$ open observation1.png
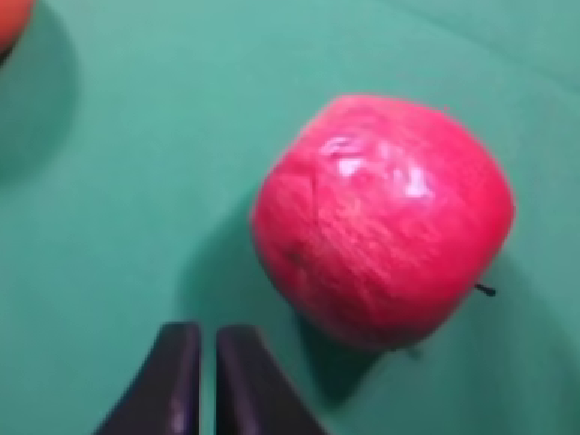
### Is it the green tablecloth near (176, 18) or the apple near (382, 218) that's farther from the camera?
Checking the green tablecloth near (176, 18) against the apple near (382, 218), the farther from the camera turns out to be the green tablecloth.

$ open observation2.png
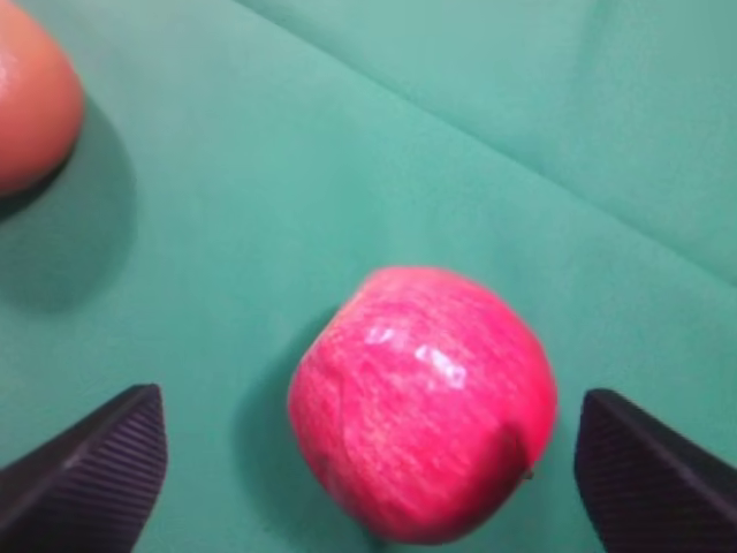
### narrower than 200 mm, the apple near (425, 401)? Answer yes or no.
yes

